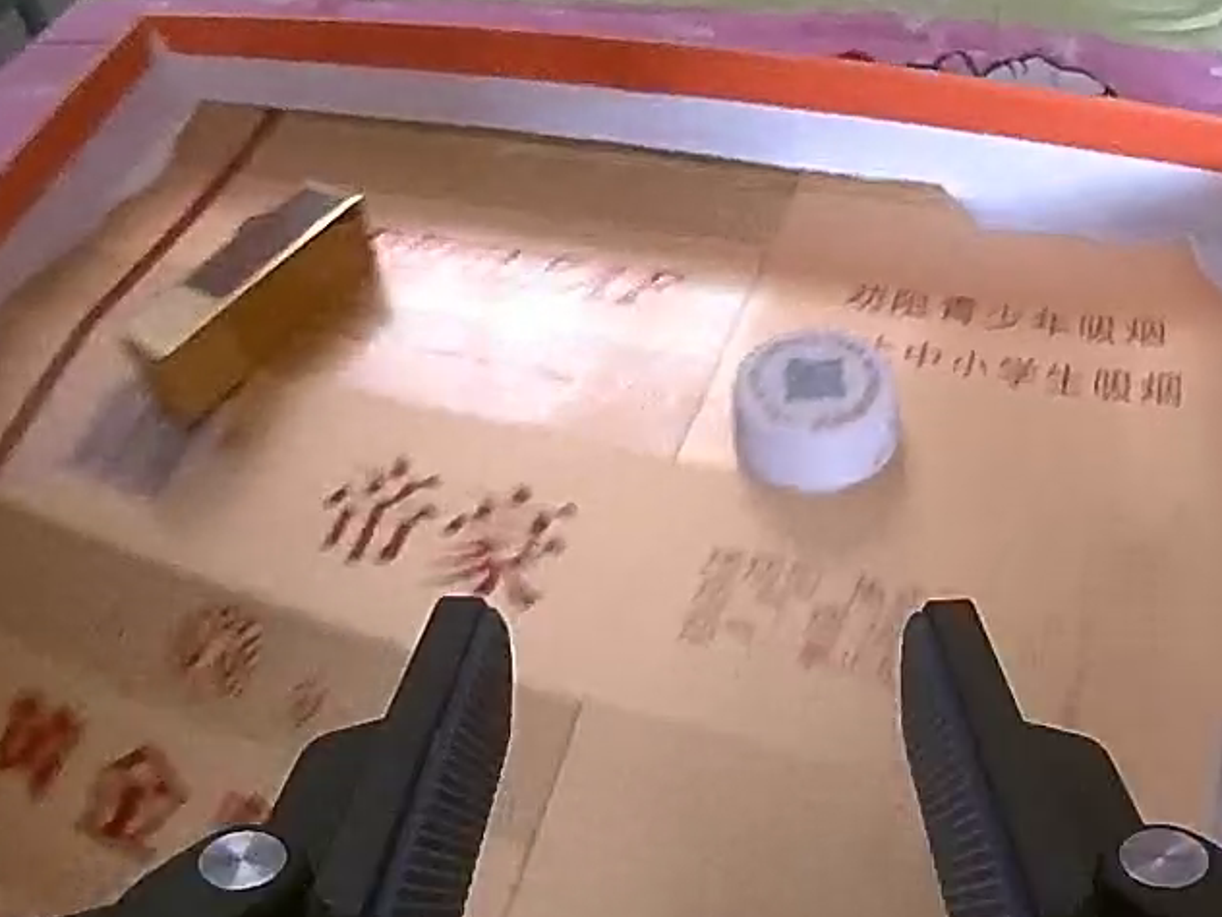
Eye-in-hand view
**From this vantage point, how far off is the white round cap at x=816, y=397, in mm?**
It's roughly 209 mm from the lens.

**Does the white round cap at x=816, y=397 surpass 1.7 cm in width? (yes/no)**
yes

